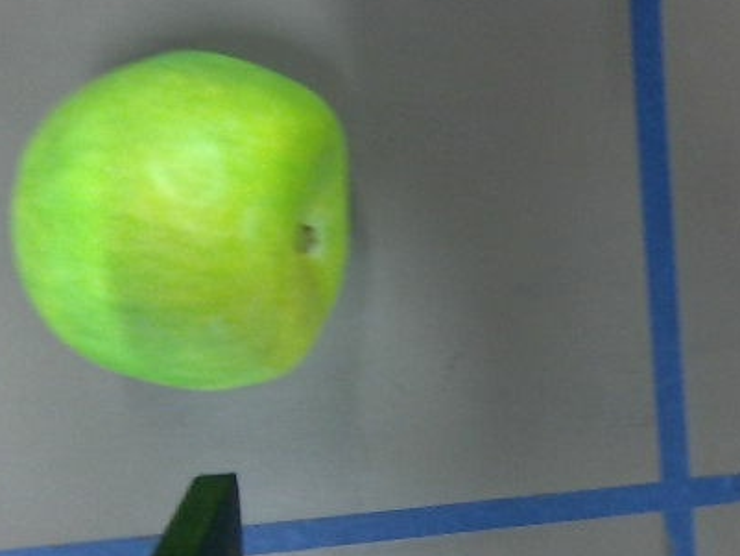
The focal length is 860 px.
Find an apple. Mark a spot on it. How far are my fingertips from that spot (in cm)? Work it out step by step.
Where the fingertips would meet: at (495, 489), depth: about 16.0 cm
Apple: at (135, 239), depth: about 19.5 cm
Ahead = object depth - fingertip depth = 19.5 - 16.0 = 3.5 cm
Right of the fingertips: about -7.9 cm
Down from the fingertips: about -4.5 cm
Distance = sqrt(ahead^2 + right^2 + down^2) = sqrt(3.5^2 + (-7.9)^2 + (-4.5)^2) = 9.7 cm
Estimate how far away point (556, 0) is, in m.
0.257
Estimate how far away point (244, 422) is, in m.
0.261
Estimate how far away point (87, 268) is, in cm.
19.9
